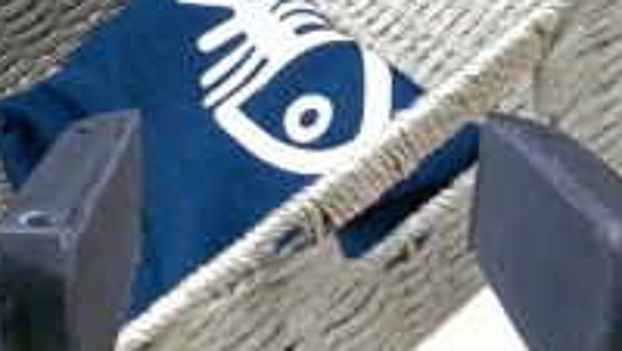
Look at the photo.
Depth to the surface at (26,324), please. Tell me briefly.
Maybe 71 mm.
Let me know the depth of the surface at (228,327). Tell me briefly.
187 mm or so.
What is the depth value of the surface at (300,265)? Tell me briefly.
Approximately 188 mm.
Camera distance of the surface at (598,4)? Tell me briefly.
Estimated at 206 mm.
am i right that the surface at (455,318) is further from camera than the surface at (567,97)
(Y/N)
Y
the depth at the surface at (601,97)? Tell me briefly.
About 243 mm.
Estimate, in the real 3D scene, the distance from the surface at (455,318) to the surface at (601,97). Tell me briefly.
roughly 99 mm
